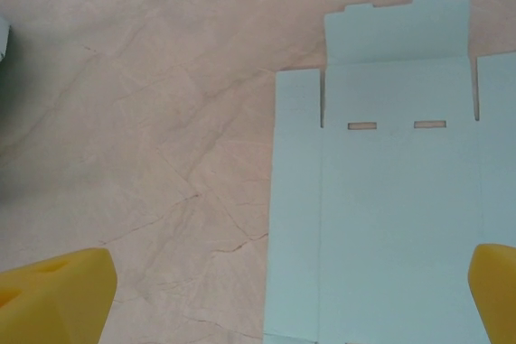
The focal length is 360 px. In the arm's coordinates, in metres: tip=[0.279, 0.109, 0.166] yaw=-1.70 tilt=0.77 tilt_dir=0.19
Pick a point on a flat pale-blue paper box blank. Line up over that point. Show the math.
Flat pale-blue paper box blank: at (407, 211)
Where the gripper would land: (358, 240)
Error right in the image ≈ 0.033 m
Error up in the image ≈ 0.017 m
Image right, in the arm's axes = (cos(yaw), sin(yaw)) = (cos(-1.70), sin(-1.70)) = (-0.129, -0.992)
Image up, in the arm's axes = (-sin(yaw), cos(yaw)) = (0.992, -0.129)
Move = error right × image right + error up × image up = 0.033 × (-0.129, -0.992) + 0.017 × (0.992, -0.129) = (0.013, -0.035) m
New position = tip + move = (0.279, 0.109) + (0.013, -0.035) = (0.292, 0.074) m
Length of the move = √(0.013² + (-0.035)²) = 0.037 m
Lined up before moving (within 0.02 m)? 0.037 ≥ 0.02, so no
